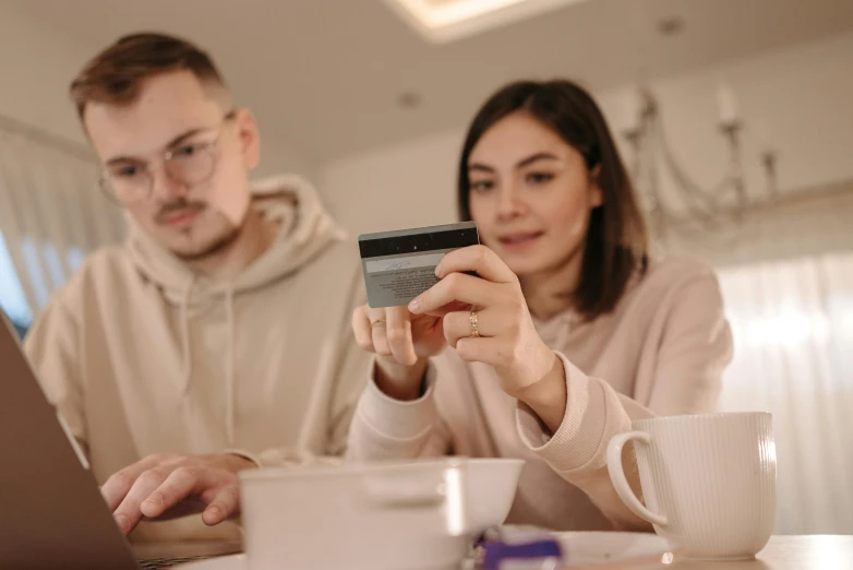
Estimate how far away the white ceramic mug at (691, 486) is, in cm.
47.0
